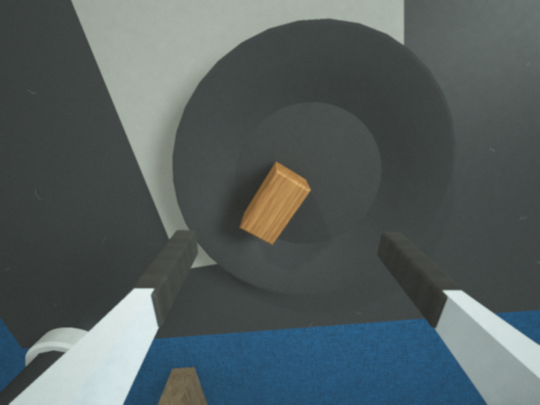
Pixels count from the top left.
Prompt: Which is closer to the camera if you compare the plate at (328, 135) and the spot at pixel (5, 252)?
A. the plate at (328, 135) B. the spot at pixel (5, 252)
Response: A. the plate at (328, 135)

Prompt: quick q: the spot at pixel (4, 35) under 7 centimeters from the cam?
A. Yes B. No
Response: B. No

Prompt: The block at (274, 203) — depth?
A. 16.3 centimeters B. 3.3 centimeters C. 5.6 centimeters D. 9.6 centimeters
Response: A. 16.3 centimeters

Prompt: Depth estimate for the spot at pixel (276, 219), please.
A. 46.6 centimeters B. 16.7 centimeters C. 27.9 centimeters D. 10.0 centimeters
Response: B. 16.7 centimeters

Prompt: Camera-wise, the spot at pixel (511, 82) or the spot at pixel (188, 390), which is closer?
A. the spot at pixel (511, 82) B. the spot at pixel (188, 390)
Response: A. the spot at pixel (511, 82)

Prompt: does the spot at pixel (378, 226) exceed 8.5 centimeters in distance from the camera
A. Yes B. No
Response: A. Yes

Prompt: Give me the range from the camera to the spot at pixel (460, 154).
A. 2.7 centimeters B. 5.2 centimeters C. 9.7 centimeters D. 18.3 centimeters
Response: D. 18.3 centimeters

